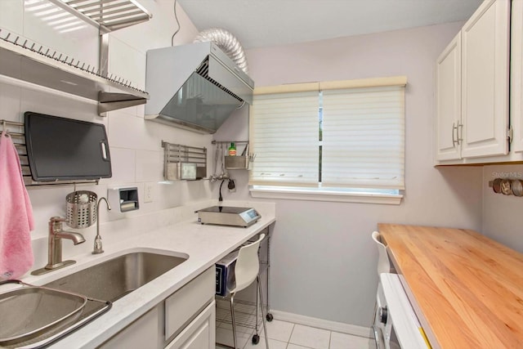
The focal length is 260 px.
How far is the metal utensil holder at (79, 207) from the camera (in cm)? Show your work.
Opposite edges: (81, 190), (81, 228)
Physical size ≈ 17.0 cm
Size in pixels = 228 − 190 = 38 px
Depth = focal length × physical size ÷ size in pixels = 260 × 17.0 ÷ 38 = 116.3 cm
